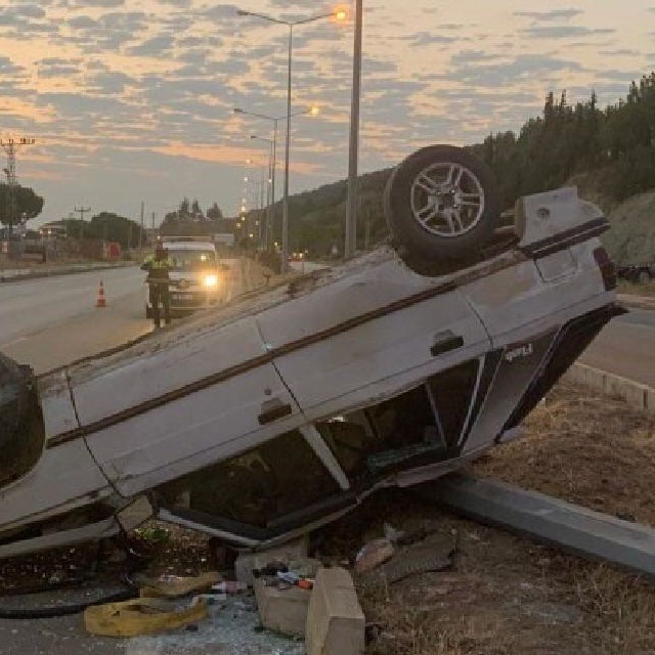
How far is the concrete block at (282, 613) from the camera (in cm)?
481.6
